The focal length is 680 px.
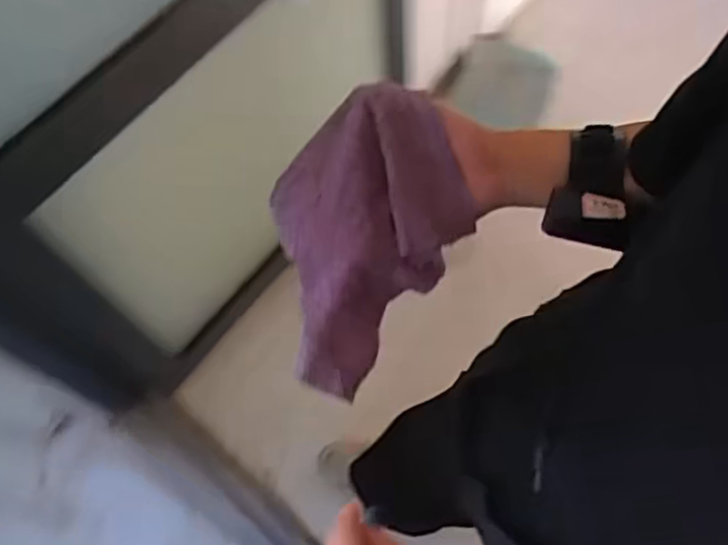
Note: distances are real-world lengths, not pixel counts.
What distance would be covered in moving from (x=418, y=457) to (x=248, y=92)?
0.673 m

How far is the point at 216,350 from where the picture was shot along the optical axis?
4.804 feet

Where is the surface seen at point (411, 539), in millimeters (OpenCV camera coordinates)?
(83, 462, 1204)

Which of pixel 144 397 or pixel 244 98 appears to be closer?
pixel 244 98

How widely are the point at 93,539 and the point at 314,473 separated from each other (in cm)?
48.2

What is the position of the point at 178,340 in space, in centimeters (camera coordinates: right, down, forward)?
(-37.4, 13.5, 137.9)

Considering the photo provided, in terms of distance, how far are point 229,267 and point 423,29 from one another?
697 millimetres

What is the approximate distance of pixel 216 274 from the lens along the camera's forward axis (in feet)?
4.553

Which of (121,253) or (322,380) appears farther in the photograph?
(121,253)

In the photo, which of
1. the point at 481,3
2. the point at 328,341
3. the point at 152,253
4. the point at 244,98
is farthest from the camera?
the point at 481,3

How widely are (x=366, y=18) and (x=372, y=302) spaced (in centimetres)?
79.6

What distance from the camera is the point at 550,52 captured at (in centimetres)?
180.0

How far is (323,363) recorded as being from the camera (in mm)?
478

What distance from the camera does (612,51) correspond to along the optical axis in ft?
6.257

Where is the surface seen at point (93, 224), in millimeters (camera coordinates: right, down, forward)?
(-480, -87, 1199)

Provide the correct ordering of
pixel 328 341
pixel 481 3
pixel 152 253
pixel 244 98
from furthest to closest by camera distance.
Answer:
1. pixel 481 3
2. pixel 152 253
3. pixel 244 98
4. pixel 328 341

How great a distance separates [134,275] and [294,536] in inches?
22.26

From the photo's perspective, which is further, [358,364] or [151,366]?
[151,366]

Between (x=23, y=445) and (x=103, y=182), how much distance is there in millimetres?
611

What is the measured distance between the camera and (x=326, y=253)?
0.475 meters

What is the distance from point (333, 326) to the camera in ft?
1.562

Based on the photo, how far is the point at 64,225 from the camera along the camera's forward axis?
117.1cm

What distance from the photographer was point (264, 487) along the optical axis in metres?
1.316
